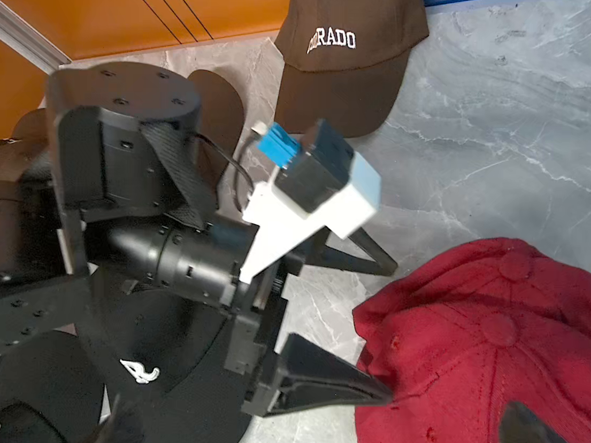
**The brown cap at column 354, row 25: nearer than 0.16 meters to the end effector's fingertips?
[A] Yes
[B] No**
[B]

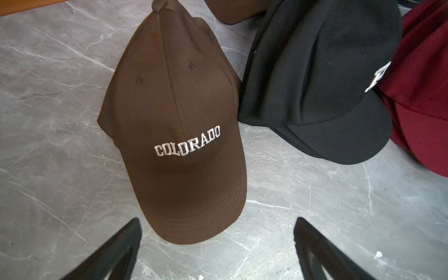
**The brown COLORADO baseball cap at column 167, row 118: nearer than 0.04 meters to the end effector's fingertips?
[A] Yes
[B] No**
[B]

